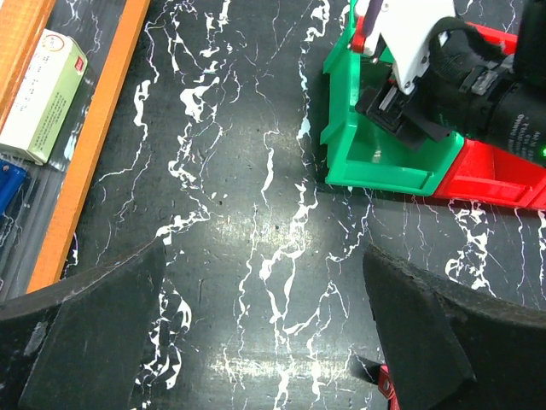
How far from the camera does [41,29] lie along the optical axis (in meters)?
0.197

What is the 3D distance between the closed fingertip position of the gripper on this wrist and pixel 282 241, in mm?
200

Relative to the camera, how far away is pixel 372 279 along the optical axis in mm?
136

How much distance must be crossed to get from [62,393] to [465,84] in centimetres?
27.4

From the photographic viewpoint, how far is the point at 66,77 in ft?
0.983

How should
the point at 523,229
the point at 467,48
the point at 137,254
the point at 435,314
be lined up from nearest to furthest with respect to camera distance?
1. the point at 435,314
2. the point at 137,254
3. the point at 467,48
4. the point at 523,229

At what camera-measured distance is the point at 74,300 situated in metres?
0.082

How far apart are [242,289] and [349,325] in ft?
0.385

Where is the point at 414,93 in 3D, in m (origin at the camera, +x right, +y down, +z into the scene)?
(0.112, -0.087, 0.254)

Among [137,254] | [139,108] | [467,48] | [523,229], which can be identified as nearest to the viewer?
[137,254]

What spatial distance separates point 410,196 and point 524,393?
352mm

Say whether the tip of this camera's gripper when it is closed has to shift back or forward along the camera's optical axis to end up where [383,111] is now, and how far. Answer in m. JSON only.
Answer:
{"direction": "forward", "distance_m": 0.115}

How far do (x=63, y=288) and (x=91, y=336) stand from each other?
16 mm

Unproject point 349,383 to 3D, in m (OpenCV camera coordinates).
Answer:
(0.083, 0.176, 0.333)

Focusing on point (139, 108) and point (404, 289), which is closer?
point (404, 289)

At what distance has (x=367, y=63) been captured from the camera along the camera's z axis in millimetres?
399

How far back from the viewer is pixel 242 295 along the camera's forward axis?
0.330 metres

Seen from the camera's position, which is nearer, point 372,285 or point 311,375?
point 372,285

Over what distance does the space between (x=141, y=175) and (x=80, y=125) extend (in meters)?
0.073

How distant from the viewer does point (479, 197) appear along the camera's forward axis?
0.368m

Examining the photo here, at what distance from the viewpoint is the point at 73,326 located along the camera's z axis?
8.0 centimetres

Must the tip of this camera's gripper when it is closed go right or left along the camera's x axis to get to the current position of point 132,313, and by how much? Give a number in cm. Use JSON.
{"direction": "left", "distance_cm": 4.4}

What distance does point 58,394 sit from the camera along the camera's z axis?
0.075m

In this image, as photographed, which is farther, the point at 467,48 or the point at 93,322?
the point at 467,48

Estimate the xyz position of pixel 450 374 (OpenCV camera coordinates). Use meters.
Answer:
(0.043, 0.040, 0.078)

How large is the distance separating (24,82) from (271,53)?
9.79 inches

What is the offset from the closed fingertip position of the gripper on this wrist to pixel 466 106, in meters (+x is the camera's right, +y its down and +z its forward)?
(0.143, -0.090, 0.085)
